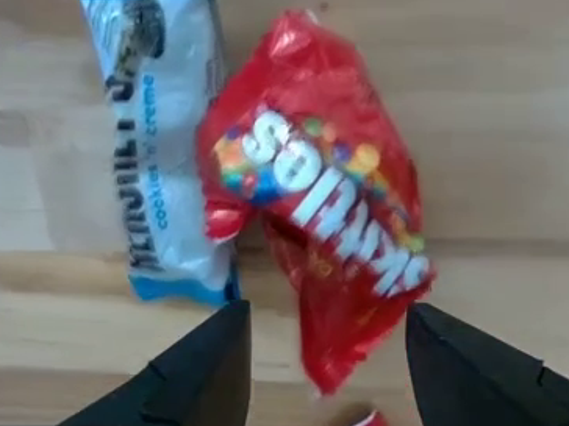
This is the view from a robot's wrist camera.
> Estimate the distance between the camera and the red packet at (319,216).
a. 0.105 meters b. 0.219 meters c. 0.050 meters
a
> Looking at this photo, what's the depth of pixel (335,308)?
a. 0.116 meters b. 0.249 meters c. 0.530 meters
a
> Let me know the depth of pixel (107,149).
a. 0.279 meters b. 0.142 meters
b
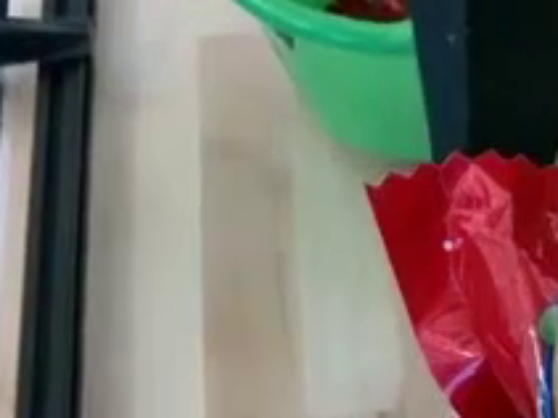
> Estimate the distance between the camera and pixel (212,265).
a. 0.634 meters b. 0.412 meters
b
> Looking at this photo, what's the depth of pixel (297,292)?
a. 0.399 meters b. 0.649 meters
a
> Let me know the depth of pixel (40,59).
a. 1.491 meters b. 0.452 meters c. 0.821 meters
b
